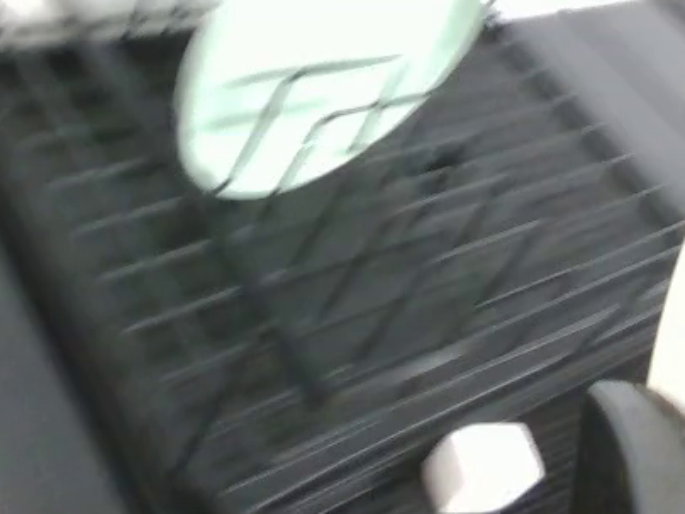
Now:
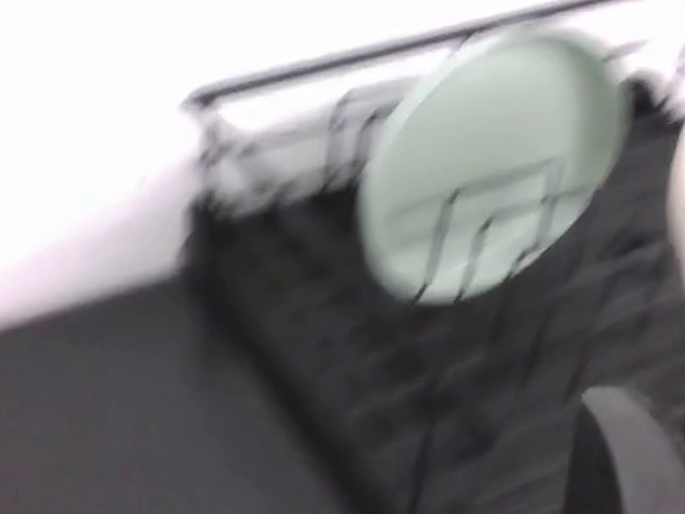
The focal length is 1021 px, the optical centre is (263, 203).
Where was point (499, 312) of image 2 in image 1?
[309, 216]
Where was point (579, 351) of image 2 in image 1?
[386, 269]
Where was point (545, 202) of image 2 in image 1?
[374, 108]
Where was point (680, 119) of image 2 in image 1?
[494, 32]
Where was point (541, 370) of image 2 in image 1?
[348, 286]
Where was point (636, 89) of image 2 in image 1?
out of view
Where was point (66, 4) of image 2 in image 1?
out of view
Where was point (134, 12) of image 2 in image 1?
out of view
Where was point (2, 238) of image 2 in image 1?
out of view
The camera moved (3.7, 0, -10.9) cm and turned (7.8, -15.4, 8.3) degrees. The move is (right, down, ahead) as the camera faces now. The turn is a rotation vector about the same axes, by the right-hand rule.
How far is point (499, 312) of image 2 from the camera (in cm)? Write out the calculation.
Match in image 1: (309, 216)
Lens distortion: small
Corrected for the turn = (309, 216) rotated by (-7.8, 15.4, -8.3) degrees = (608, 333)
Parallax in x = 608 - 499 = 109 px
Pixels from centre = 608 - 263 = 345 px
Depth = (focal length * move right - pixels from centre * move ahead) / parallax = (1021 * 3.7 - 345 * (-10.9)) / 109 = (3777.7 - (-3760.5)) / 109 = 7538.2 / 109 = 69.2 cm
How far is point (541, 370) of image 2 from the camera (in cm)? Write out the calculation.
Match in image 1: (348, 286)
Lens distortion: small
Corrected for the turn = (348, 286) rotated by (-7.8, 15.4, -8.3) degrees = (665, 403)
Parallax in x = 665 - 541 = 124 px
Pixels from centre = 665 - 263 = 402 px
Depth = (focal length * move right - pixels from centre * move ahead) / parallax = (1021 * 3.7 - 402 * (-10.9)) / 124 = (3777.7 - (-4381.8)) / 124 = 8159.5 / 124 = 65.8 cm
